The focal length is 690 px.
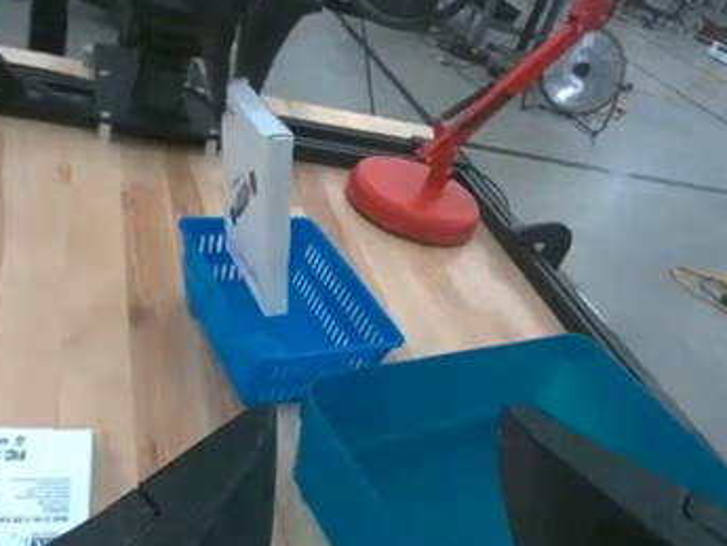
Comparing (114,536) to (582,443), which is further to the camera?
(582,443)

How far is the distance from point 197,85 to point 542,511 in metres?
0.72

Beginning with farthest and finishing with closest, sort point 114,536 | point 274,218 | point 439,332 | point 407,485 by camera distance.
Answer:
point 439,332 > point 407,485 > point 274,218 > point 114,536

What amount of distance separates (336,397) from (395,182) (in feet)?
1.25

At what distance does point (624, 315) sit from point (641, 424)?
2.29 metres

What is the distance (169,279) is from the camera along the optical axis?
1.730 ft

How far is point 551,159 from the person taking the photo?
3.71m

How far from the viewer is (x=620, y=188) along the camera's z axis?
12.190 feet

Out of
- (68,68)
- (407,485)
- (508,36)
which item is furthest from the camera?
(508,36)

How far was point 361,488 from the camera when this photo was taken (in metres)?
0.34

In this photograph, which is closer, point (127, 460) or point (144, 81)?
point (127, 460)

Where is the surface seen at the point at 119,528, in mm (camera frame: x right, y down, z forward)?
(-24, 24, 63)

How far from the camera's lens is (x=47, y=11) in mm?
1140

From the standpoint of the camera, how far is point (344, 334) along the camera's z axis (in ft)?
1.69

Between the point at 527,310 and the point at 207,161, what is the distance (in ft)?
1.16

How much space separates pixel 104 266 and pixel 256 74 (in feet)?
0.67

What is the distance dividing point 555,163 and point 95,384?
11.638 ft

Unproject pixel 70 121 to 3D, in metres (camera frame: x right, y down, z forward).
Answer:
(-0.291, -0.150, 0.672)

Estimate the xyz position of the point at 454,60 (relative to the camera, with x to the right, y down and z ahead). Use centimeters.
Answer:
(54.8, -129.9, 431.4)

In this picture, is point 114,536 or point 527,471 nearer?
point 114,536

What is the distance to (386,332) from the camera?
1.567 ft

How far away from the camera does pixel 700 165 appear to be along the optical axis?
4292 millimetres

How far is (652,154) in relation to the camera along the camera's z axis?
13.721 feet
